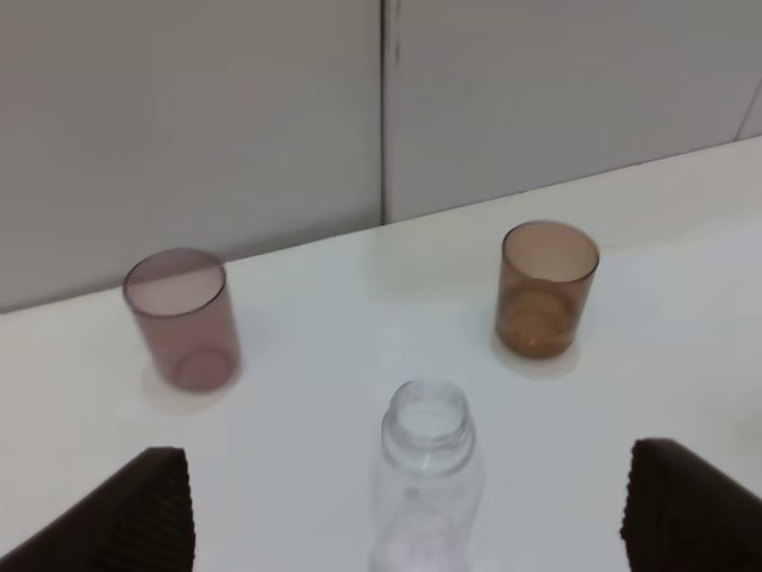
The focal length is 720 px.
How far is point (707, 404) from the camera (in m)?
0.51
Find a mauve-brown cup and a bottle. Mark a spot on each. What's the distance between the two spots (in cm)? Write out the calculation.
Mauve-brown cup: pixel (181, 318), depth ~ 46.9 cm
Bottle: pixel (426, 471), depth ~ 47.3 cm
Gap across the image ~ 18.7 cm
Depth gap = 47.3 - 46.9 = 0.4 cm
Straight-line distance = sqrt(gap across the image**2 + depth gap**2) = sqrt(18.7**2 + 0.4**2) = 18.7 cm
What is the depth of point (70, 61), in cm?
48.0
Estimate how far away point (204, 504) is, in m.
0.46
